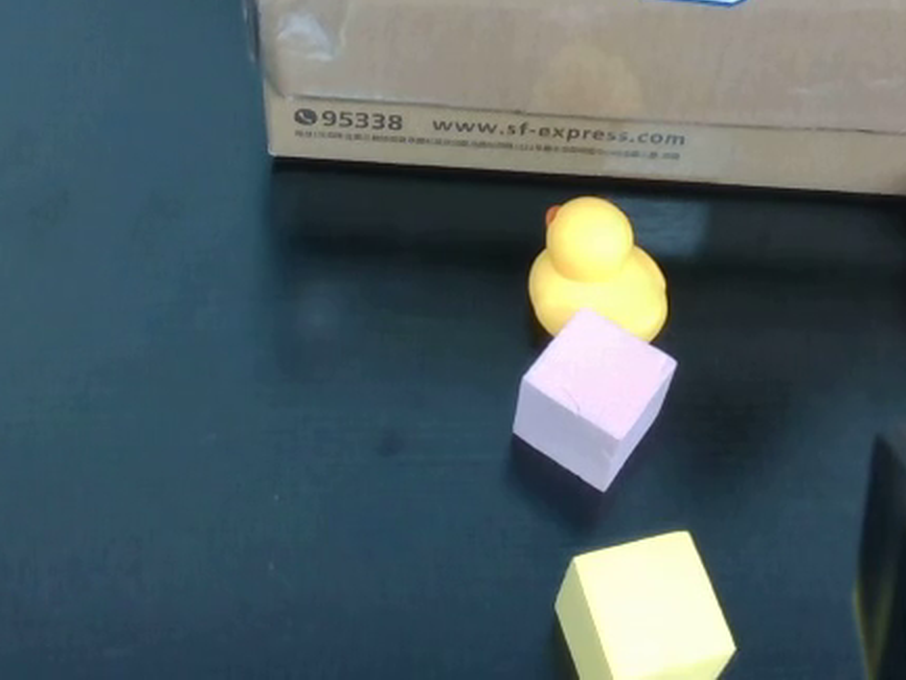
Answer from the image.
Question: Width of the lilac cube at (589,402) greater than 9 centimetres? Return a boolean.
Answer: false

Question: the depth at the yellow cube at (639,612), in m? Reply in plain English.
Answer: Measured from the camera, the yellow cube at (639,612) is 0.352 metres away.

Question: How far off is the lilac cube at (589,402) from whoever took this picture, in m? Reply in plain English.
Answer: Along the camera's viewing axis, the lilac cube at (589,402) is 0.397 metres out.

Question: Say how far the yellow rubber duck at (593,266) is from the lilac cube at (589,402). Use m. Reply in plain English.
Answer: The distance of the yellow rubber duck at (593,266) from the lilac cube at (589,402) is about 0.057 metres.

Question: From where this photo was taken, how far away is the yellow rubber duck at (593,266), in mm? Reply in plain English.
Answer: The distance from the camera to the yellow rubber duck at (593,266) is 437 millimetres.

